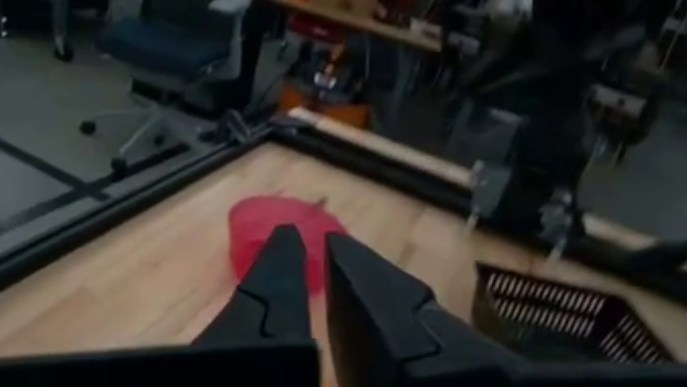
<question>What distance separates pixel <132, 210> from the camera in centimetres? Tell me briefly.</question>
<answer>From where the picture was taken, pixel <132, 210> is about 52 centimeters away.</answer>
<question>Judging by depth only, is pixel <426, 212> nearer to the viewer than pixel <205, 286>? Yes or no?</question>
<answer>no</answer>
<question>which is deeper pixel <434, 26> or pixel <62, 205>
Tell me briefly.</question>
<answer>When pixel <434, 26> and pixel <62, 205> are compared by camera distance, the farther is pixel <434, 26>.</answer>
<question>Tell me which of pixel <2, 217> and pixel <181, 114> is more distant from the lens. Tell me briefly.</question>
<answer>Seen from the camera, of pixel <2, 217> and pixel <181, 114> the further one is pixel <181, 114>.</answer>
